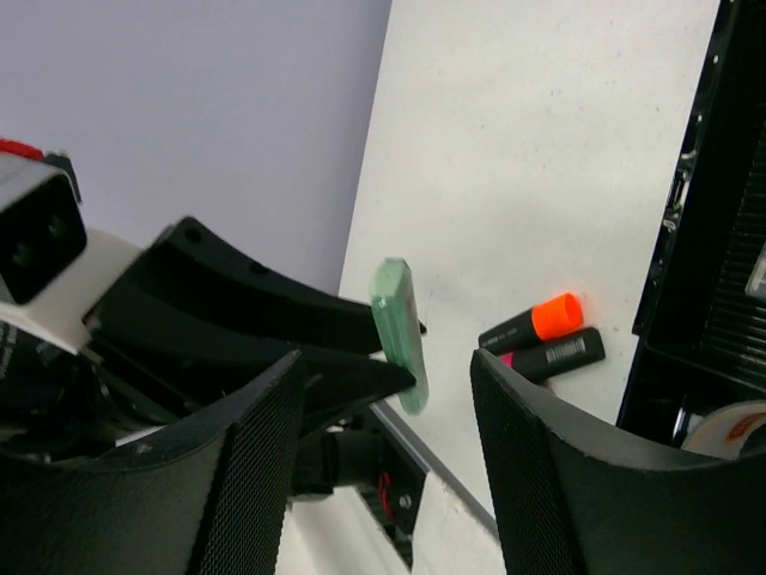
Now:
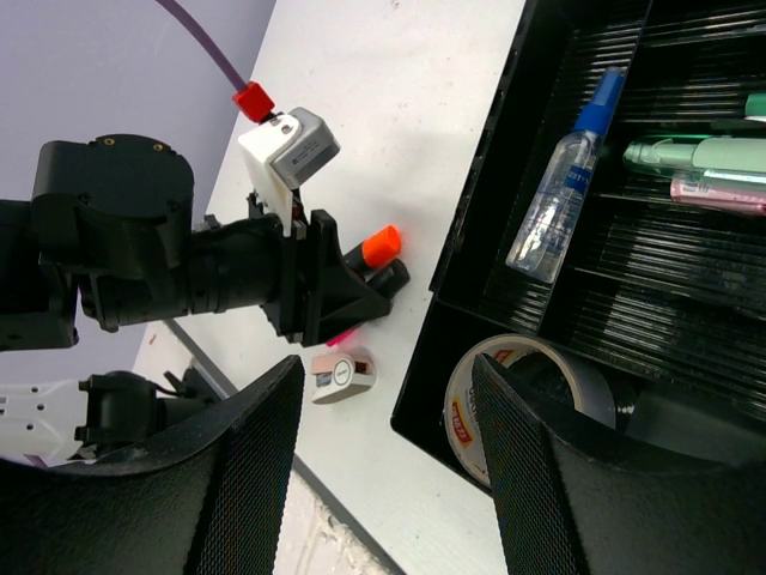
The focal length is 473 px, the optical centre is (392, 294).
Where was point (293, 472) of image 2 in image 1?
[474, 519]
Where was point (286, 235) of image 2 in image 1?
moved
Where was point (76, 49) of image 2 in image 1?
[218, 103]
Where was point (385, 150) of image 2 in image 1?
[541, 149]
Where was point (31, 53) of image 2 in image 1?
[185, 117]
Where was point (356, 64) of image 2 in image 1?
[490, 54]
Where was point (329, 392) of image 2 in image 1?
hidden
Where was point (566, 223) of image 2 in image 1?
out of view
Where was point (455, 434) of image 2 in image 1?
hidden
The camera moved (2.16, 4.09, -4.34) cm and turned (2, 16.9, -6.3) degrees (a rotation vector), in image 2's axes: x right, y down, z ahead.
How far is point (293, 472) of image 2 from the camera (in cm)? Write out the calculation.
Match in image 1: (474, 519)
Lens distortion: small
With the camera's turn undone = (474, 519) rotated by (-2, -16.9, 6.3) degrees = (307, 540)
Disparity in y = 540 - 472 = 68 px
Pixels from centre = 540 - 294 = 246 px
Depth = (focal length * move down - pixels from centre * move ahead) / disparity = (473 * 4.09 - 246 * (-4.34)) / 68 = (1934.57 - (-1067.64)) / 68 = 3002.21 / 68 = 44.2 cm
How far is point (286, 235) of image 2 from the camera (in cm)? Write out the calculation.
Match in image 1: it moved, so can't triangulate
Estimated depth: about 29.8 cm
